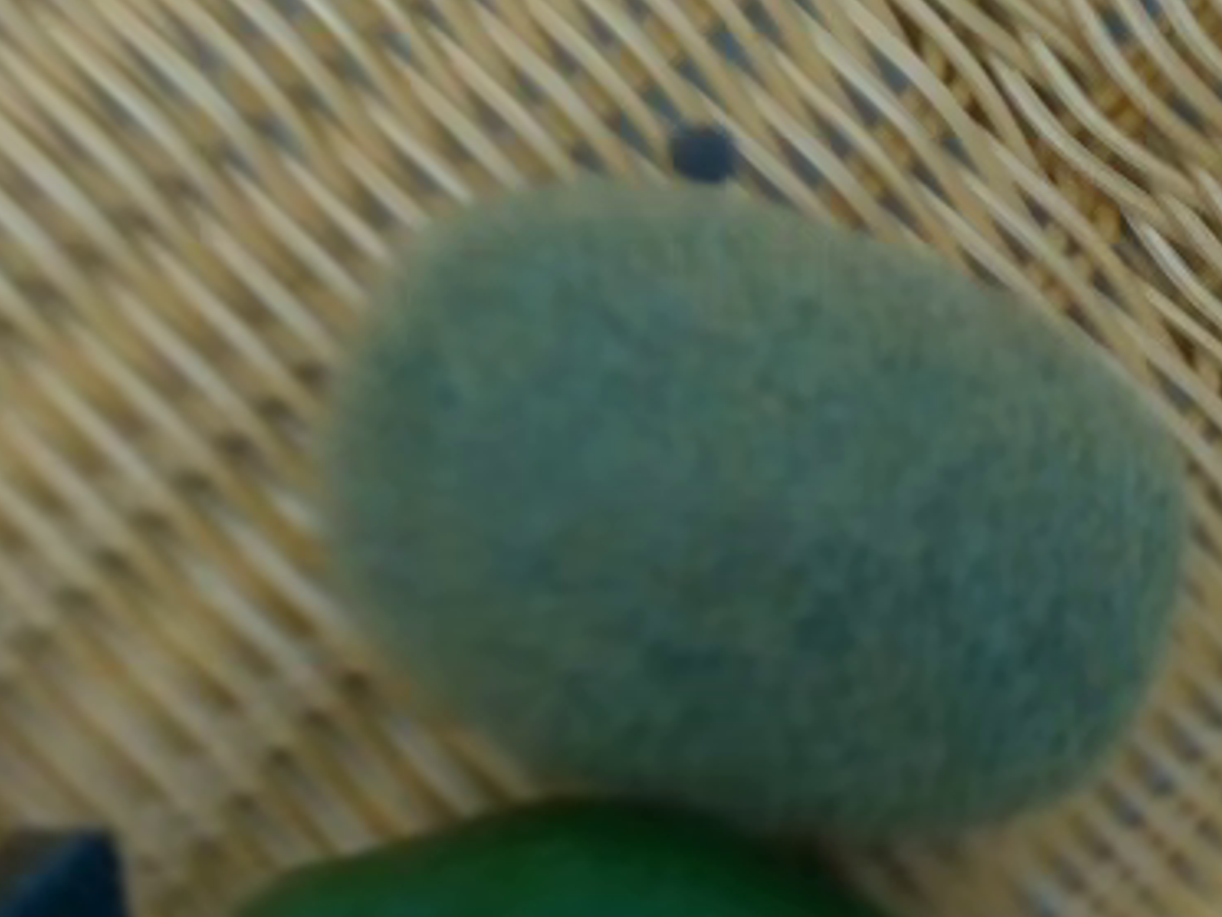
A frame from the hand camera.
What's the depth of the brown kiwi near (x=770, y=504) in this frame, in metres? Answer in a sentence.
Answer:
Along the camera's viewing axis, the brown kiwi near (x=770, y=504) is 0.156 metres out.
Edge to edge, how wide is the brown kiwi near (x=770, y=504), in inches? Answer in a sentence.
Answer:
A gripper closing on the brown kiwi near (x=770, y=504) needs an opening of about 2.0 inches.
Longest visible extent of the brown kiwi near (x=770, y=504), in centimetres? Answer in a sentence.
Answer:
The longest measurement of the brown kiwi near (x=770, y=504) is around 7.2 centimetres.
